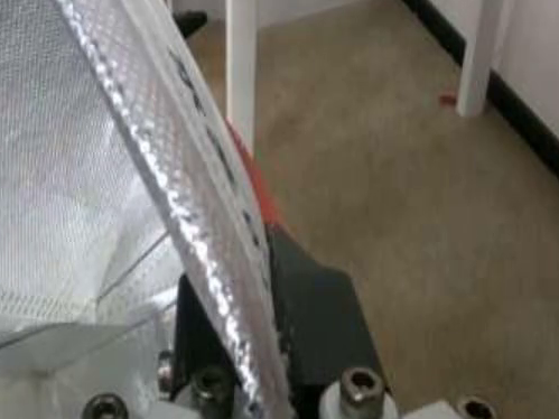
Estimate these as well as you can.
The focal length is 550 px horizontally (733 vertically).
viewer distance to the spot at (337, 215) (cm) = 109.2
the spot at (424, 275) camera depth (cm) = 100.5
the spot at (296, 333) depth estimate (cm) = 10.7
